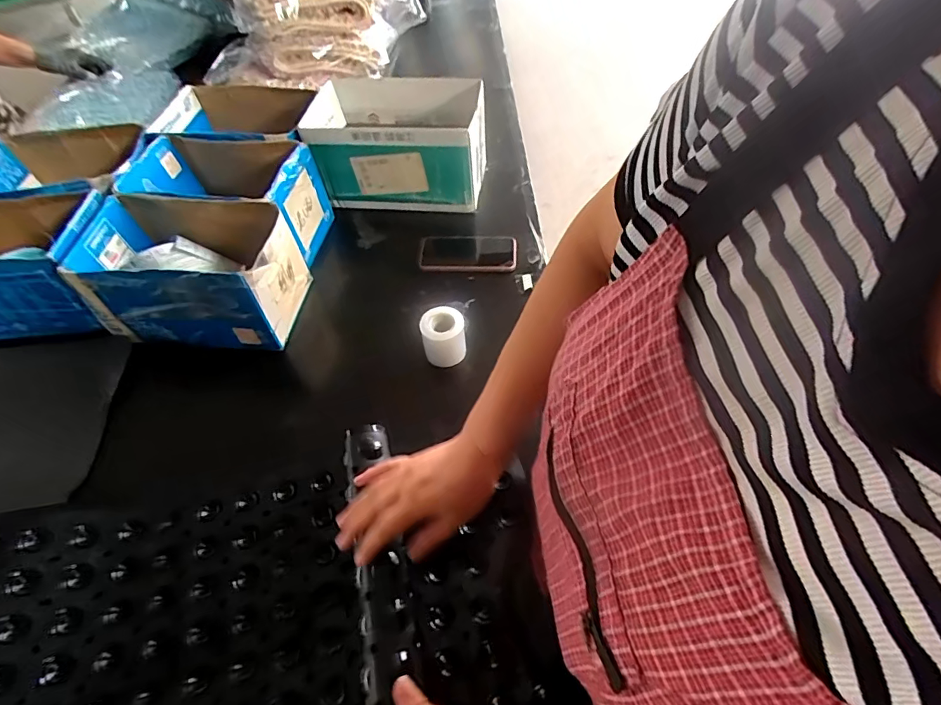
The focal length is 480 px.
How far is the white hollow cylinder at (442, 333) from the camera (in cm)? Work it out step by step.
Edge pixels: (442, 306), (442, 368)
Actual span ≈ 9.0 cm
Apparent span = 368 − 306 = 62 px
Distance from the camera = focal length × actual span ÷ apparent span = 480 × 9.0 ÷ 62 = 69.7 cm
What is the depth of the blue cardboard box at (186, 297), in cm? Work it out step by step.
Edge pixels: (60, 265), (311, 277)
Actual span ≈ 38.8 cm
Apparent span = √((311 − 60)² + (277 − 265)²) = 251 px
Distance from the camera = focal length × actual span ÷ apparent span = 480 × 38.8 ÷ 251 = 74.2 cm
